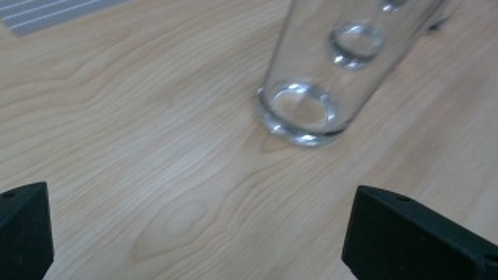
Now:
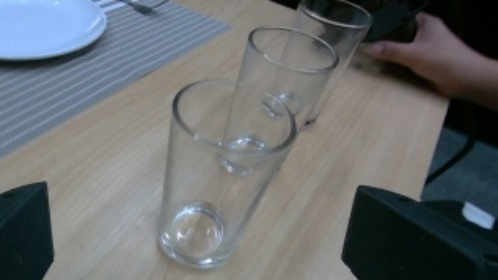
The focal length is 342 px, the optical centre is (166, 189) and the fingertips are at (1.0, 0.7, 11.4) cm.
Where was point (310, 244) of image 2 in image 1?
[434, 143]
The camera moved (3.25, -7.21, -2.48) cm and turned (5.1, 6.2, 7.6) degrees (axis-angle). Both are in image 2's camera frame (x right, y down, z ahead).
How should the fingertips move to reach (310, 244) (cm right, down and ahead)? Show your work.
In image 1: (434, 143)
Lens distortion: small
With the camera's turn undone = (434, 143) rotated by (-5.1, -6.2, -7.6) degrees = (371, 146)
Disparity in y = 146 - 244 = -98 px
Pixels from centre = 146 - 189 = -43 px
Depth = (focal length * move down - pixels from centre * move ahead) / disparity = (342 * (-7.21) - (-43) * (-2.48)) / (-98) = (-2465.82 - 106.64) / (-98) = -2572.46 / (-98) = 26.2 cm
Right of the camera = (x - centre x) * depth / focal length = (310 - 166) * 26.2 / 342 = 11.0 cm
Down from the camera = (y - centre y) * depth / focal length = (244 - 189) * 26.2 / 342 = 4.2 cm
Offset = (right, down, depth) - fingertips = (11.0, 4.2, 26.2) - (1.0, 0.7, 11.4) = (10.0, 3.5, 14.8) cm
Is that point where the fingertips would close? no
